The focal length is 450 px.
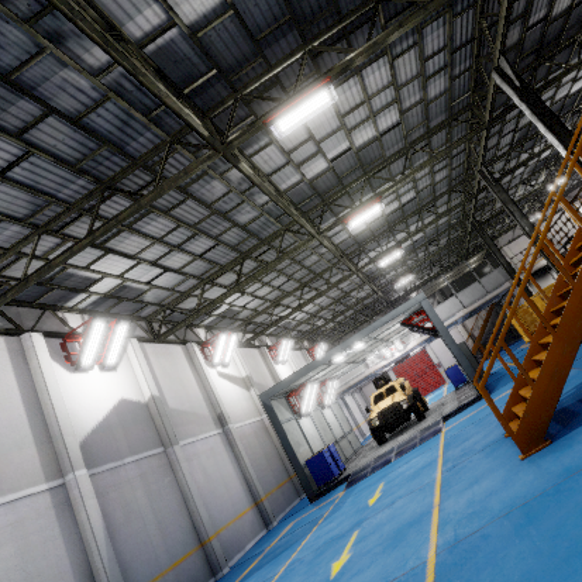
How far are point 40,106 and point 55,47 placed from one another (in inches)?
52.0

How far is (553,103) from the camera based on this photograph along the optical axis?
19521mm

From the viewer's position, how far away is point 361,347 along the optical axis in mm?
20071

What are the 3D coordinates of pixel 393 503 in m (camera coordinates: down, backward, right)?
(4.32, -9.64, 2.18)

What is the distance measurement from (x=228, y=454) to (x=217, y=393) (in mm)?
2522

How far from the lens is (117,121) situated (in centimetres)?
944

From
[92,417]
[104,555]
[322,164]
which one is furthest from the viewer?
[322,164]

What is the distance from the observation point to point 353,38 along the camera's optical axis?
10.2 meters

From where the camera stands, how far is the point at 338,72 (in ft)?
30.4

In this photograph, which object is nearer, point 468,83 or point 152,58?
point 152,58

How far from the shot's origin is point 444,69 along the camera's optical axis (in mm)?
12897

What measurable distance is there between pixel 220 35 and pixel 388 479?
38.3 ft

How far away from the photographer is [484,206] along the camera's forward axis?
29.4m

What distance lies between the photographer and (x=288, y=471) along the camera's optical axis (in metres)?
22.3

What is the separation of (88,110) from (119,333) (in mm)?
8124

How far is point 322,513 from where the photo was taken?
14245 mm

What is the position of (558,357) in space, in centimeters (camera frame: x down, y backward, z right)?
(105, -700, 433)

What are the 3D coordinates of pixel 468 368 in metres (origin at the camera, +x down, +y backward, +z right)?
(2.87, -16.82, 6.78)

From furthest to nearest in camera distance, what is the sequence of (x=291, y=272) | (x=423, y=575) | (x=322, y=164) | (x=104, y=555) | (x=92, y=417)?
(x=291, y=272), (x=322, y=164), (x=92, y=417), (x=104, y=555), (x=423, y=575)

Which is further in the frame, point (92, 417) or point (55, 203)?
point (92, 417)

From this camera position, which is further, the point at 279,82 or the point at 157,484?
the point at 157,484

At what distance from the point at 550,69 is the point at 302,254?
1300cm

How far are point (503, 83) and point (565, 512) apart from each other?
1159cm
